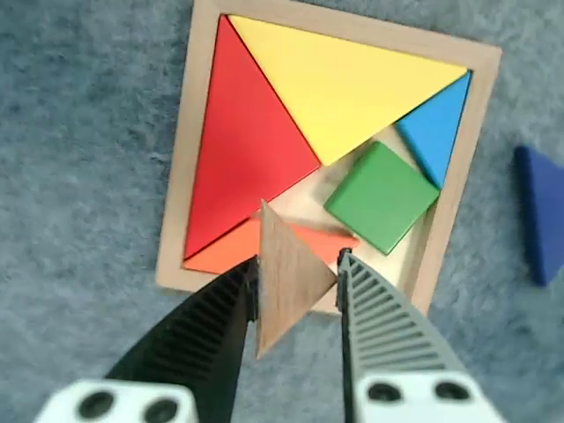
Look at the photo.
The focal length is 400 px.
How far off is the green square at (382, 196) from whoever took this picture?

16.5 cm

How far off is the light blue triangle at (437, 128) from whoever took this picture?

16.3 cm

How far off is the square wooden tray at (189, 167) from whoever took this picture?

15.9 cm

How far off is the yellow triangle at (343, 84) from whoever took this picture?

15.6 cm

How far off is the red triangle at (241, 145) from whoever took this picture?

15.7 cm

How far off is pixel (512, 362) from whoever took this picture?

19.7 cm

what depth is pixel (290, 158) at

15.9 cm

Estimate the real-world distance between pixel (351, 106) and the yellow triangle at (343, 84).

0.9 cm

